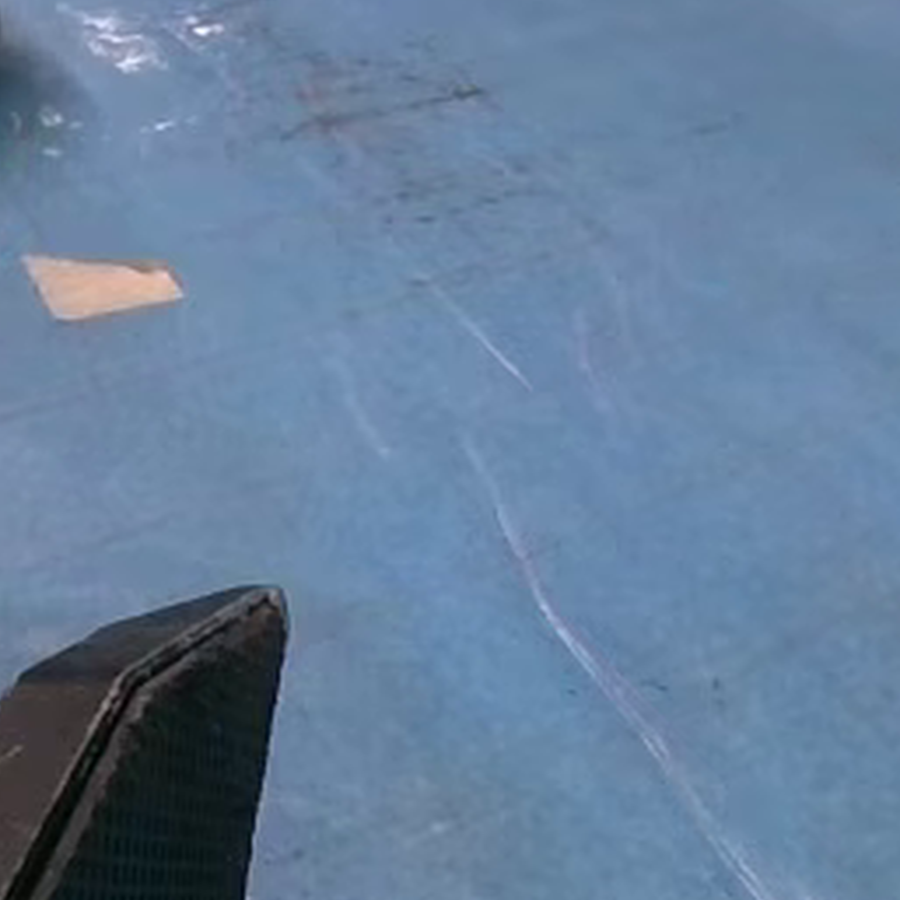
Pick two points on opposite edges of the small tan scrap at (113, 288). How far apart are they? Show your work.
True size ≈ 3.0 cm
Endpoints: (36, 288), (180, 288)
Apparent size = 180 - 36 = 144 px
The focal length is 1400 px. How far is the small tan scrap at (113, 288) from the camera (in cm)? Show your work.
Depth = focal length × true size / apparent size = 1400 × 3.0 / 144 = 29.2 cm
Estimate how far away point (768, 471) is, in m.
0.258
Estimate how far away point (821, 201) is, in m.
0.343
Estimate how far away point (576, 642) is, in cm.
22.1
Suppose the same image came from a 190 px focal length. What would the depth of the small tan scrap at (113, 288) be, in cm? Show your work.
Depth = focal length × true size / apparent size = 190 × 3.0 / 144 = 4.0 cm
